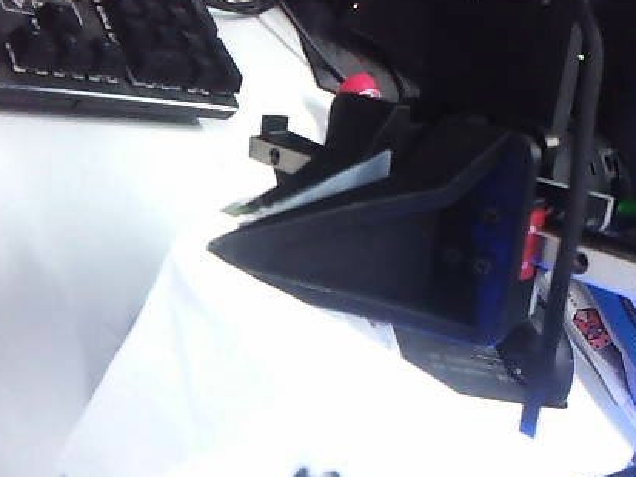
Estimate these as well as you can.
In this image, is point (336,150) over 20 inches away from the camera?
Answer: No.
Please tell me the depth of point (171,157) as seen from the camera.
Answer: Maybe 41.4 centimetres.
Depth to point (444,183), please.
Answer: 17.9 centimetres from the camera.
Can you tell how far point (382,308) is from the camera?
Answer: Close to 18.7 centimetres.
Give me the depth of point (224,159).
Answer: Roughly 44.7 centimetres.
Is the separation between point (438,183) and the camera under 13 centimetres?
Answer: No.
